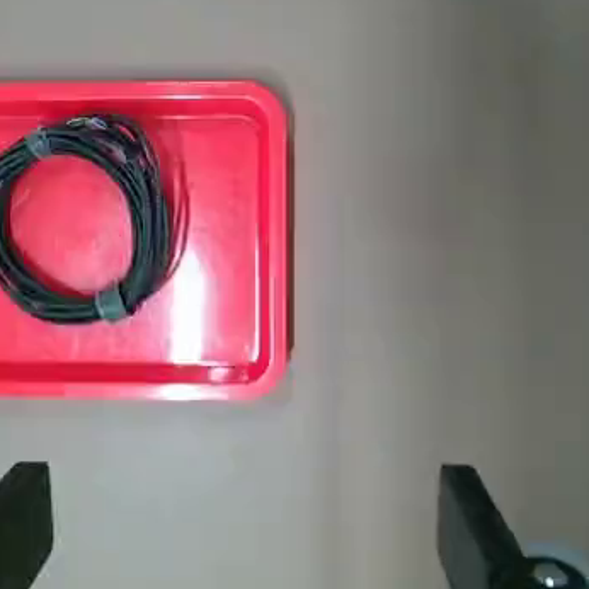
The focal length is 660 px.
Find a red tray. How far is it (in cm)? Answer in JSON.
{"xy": [205, 336], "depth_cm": 58.9}
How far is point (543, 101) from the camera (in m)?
0.557
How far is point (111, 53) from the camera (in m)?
0.567
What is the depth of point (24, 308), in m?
0.570
